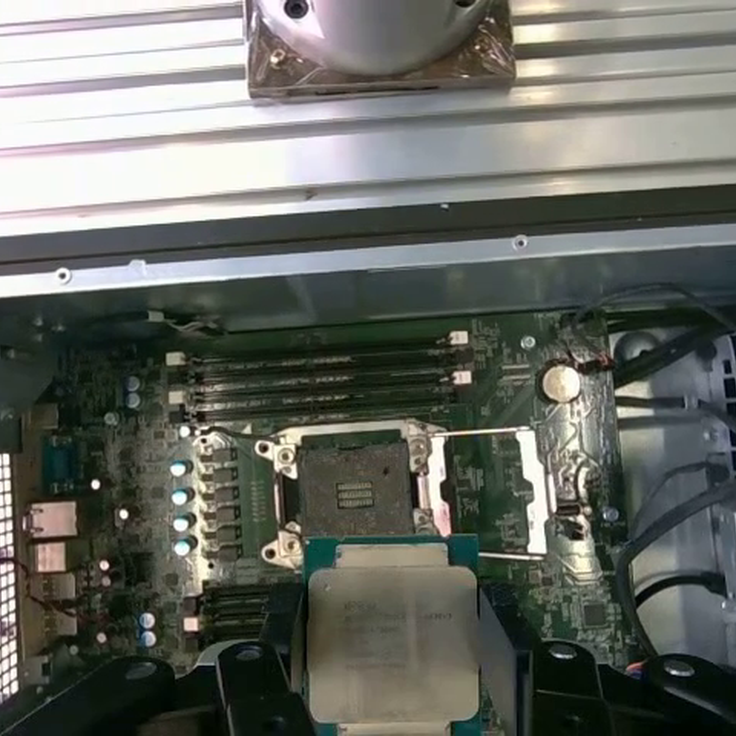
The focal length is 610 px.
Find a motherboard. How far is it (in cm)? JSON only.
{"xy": [189, 459], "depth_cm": 32.5}
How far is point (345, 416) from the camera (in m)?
0.325
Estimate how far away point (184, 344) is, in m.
0.327
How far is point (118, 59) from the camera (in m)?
0.368
